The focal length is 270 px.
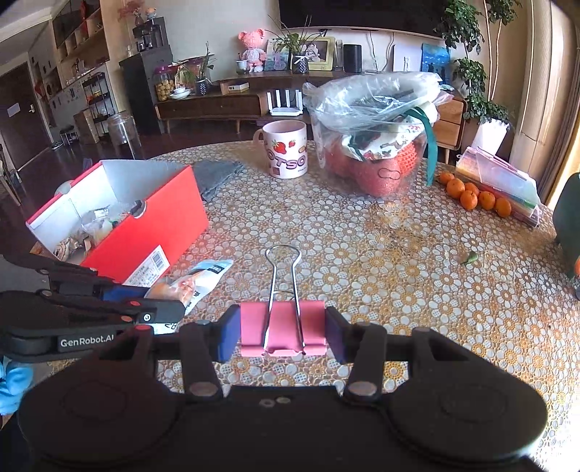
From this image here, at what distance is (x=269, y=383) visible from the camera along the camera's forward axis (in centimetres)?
23.5

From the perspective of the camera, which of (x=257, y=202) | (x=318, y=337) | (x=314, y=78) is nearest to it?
(x=318, y=337)

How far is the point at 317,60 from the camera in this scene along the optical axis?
5.114 feet

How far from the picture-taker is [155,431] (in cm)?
3.9

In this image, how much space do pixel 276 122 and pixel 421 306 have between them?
1.347 ft

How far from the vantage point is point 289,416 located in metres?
0.049

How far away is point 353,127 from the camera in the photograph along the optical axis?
1.246ft

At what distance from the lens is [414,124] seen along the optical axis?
34.5 cm

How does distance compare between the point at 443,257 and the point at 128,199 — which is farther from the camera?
the point at 128,199

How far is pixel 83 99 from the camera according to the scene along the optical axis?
2.379m

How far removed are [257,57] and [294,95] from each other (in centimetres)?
46.8

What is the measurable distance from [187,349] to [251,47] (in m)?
2.249

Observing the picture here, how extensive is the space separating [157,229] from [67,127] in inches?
180.52

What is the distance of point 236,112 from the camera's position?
6.060 feet

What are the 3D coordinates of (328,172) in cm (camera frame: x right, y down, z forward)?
(8.4, -14.5, 49.8)

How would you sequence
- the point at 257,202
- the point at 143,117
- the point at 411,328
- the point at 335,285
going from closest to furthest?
1. the point at 411,328
2. the point at 335,285
3. the point at 257,202
4. the point at 143,117

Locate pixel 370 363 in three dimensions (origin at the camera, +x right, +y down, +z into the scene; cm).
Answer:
(2.4, 3.2, 6.8)

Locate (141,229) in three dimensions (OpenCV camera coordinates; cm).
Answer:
(-17.1, -2.2, 29.1)

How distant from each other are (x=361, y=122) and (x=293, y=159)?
145 mm

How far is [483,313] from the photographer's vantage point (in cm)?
25.6

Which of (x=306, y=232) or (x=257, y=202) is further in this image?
(x=257, y=202)

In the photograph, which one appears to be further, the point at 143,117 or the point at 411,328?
the point at 143,117

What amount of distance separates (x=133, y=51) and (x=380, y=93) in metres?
2.843
